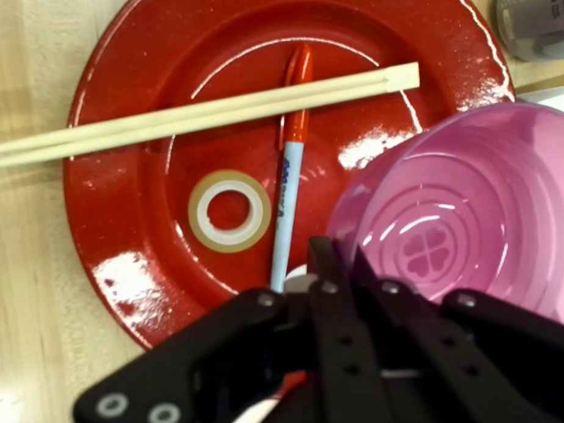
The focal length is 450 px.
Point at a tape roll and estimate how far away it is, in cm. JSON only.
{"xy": [227, 242], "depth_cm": 25.2}
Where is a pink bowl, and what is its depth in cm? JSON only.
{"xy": [488, 209], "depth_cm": 19.3}
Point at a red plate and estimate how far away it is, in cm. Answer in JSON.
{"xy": [184, 52], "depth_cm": 22.9}
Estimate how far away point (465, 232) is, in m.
0.196
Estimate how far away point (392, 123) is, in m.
0.267
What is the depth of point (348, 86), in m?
0.245
